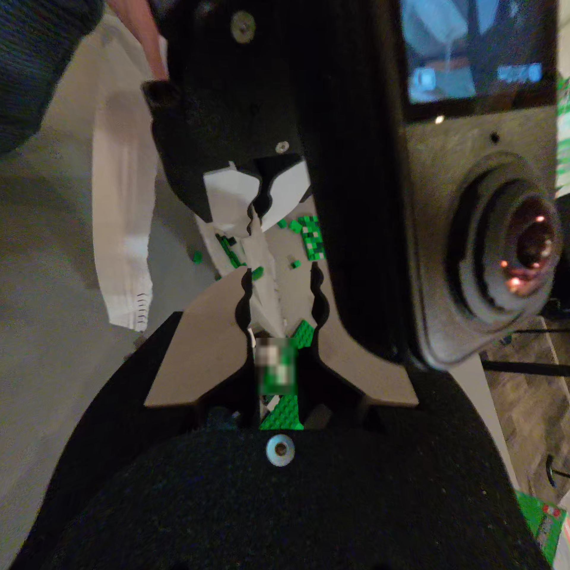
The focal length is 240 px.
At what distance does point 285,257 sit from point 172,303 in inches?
5.89

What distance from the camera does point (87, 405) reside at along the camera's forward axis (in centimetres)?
19.3

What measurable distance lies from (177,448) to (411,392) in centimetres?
5.9

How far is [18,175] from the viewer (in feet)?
0.657

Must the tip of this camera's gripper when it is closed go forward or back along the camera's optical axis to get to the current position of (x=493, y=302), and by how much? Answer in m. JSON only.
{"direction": "back", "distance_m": 0.105}

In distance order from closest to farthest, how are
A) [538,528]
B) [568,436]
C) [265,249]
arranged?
[265,249] → [538,528] → [568,436]

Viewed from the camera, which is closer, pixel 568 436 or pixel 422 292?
pixel 422 292

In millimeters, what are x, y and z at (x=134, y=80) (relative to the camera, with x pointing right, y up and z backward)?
(-78, 106, -124)

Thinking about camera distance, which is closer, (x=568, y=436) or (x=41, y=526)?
(x=41, y=526)

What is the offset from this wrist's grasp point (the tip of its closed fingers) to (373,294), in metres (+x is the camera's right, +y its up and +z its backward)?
(0.017, -0.011, 0.102)

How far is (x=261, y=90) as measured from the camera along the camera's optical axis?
72mm

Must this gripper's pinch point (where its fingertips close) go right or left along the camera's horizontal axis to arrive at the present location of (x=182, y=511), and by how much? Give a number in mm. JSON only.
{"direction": "left", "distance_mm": 16}

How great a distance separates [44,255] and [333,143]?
262 millimetres

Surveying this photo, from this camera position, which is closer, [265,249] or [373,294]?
[373,294]

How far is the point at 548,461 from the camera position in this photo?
2.110 m

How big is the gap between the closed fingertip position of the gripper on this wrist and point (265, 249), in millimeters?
31

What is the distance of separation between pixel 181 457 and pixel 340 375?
43mm

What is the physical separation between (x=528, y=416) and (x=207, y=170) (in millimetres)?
3247

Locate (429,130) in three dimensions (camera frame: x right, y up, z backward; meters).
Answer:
(0.020, 0.022, -0.033)

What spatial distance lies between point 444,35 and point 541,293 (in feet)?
0.148

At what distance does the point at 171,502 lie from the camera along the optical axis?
43 millimetres

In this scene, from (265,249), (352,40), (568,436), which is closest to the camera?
(352,40)

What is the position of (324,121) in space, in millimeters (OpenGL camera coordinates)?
(6, 26, -39)

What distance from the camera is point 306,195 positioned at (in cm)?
14.8

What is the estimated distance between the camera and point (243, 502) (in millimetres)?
43

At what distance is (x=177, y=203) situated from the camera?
0.262 m

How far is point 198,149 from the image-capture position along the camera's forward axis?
8.6 cm
